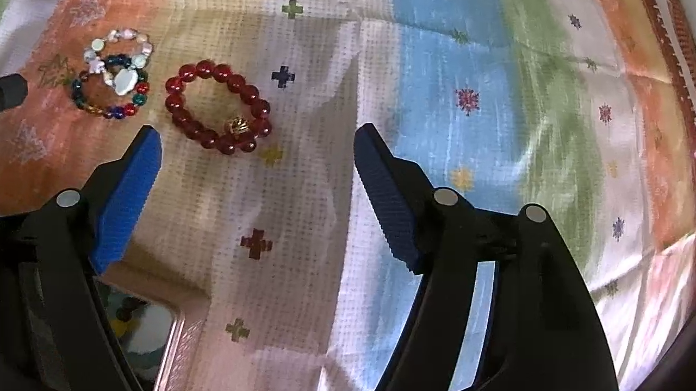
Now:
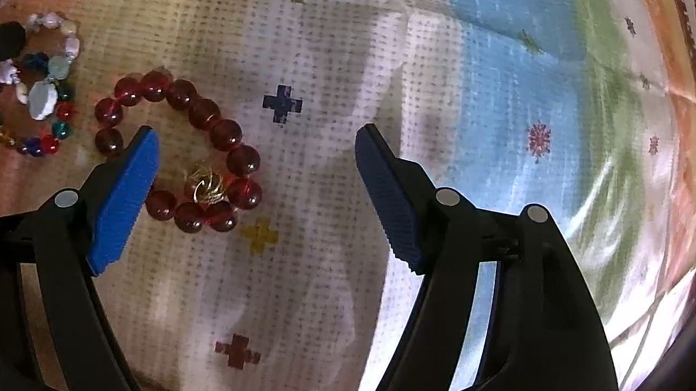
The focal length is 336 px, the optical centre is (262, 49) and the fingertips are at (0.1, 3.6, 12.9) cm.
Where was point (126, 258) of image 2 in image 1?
[180, 179]
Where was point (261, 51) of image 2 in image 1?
[270, 47]
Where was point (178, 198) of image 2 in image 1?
[219, 133]
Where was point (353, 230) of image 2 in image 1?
[330, 149]
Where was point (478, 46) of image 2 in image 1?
[411, 38]
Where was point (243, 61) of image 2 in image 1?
[259, 53]
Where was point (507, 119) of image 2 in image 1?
[437, 84]
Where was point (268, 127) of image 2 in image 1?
[275, 90]
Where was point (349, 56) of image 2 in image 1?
[323, 48]
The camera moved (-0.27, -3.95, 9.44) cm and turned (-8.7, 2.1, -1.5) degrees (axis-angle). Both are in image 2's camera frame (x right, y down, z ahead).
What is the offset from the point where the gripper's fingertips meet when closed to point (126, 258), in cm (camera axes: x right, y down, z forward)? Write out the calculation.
Match in image 1: (180, 179)
Lens distortion: too large to triangulate
Depth by eye ≈ 11.5 cm
Right of the camera ≈ -5.9 cm
Down from the camera ≈ 9.0 cm
Offset = (right, down, depth) - fingertips = (-5.9, 9.0, 11.5) - (0.1, 3.6, 12.9) = (-6.0, 5.4, -1.4) cm
If I closed now, would that point be between the fingertips? no
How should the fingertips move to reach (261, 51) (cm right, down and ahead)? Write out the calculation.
Match in image 1: (270, 47)
Lens distortion: small
Corrected for the turn = (270, 47) rotated by (8.7, -2.1, 1.5) degrees = (258, -4)
Parallax in y = -4 - 51 = -55 px
Pixels from centre = -4 - 49 = -53 px
Depth = (focal length * move down - pixels from centre * move ahead) / parallax = (336 * (-3.95) - (-53) * 9.44) / (-55) = (-1327.2 - (-500.32)) / (-55) = -826.88 / (-55) = 15.0 cm
Right of the camera = (x - centre x) * depth / focal length = (261 - 262) * 15.0 / 336 = 0.0 cm
Down from the camera = (y - centre y) * depth / focal length = (51 - 49) * 15.0 / 336 = 0.1 cm
Offset = (right, down, depth) - fingertips = (0.0, 0.1, 15.0) - (0.1, 3.6, 12.9) = (-0.1, -3.5, 2.1) cm
If I closed now, would that point be between the fingertips? no
